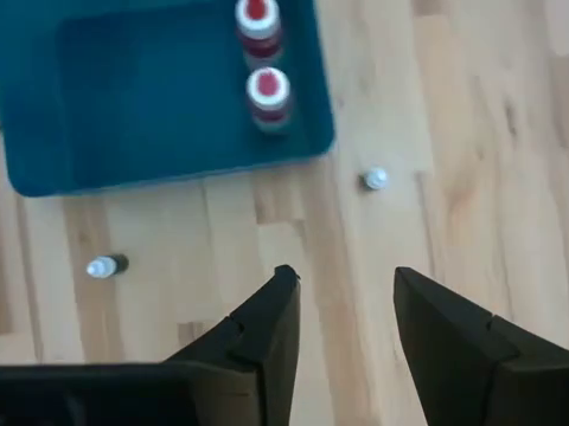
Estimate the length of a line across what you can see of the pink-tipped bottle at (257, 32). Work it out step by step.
True size ≈ 3.0 cm
Endpoints: (239, 35), (280, 30)
Size in pixels = √((280 − 239)² + (35 − 30)²) = 41 px
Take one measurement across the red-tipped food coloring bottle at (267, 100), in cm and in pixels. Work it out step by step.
True size ≈ 2.9 cm
Endpoints: (249, 100), (291, 100)
Size in pixels = 291 − 249 = 42 px
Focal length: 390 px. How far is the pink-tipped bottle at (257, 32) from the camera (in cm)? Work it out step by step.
Depth = focal length × true size / size in pixels = 390 × 3.0 / 41 = 28.5 cm
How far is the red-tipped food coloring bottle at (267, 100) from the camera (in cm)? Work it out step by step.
Depth = focal length × true size / size in pixels = 390 × 2.9 / 42 = 26.9 cm
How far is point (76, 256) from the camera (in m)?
0.355
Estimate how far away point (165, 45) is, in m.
0.363
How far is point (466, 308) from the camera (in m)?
0.078
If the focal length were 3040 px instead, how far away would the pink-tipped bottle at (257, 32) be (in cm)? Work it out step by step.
Depth = focal length × true size / size in pixels = 3040 × 3.0 / 41 = 222.4 cm
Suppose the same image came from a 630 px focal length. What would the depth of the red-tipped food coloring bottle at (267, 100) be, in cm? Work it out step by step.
Depth = focal length × true size / size in pixels = 630 × 2.9 / 42 = 43.5 cm
